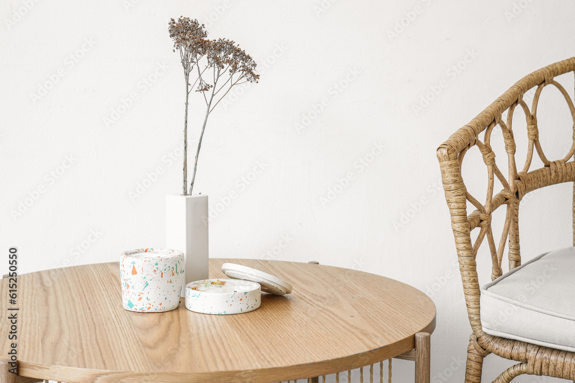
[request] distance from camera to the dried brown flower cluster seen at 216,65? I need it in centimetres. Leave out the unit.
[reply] 110.0
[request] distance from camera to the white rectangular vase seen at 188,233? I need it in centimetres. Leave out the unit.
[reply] 107.7
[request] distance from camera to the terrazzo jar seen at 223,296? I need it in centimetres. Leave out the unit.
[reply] 100.3
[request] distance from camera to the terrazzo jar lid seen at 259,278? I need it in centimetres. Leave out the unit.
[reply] 107.3
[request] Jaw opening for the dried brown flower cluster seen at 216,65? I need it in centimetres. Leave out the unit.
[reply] 10.6
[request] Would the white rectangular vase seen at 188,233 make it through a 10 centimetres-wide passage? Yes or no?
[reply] yes
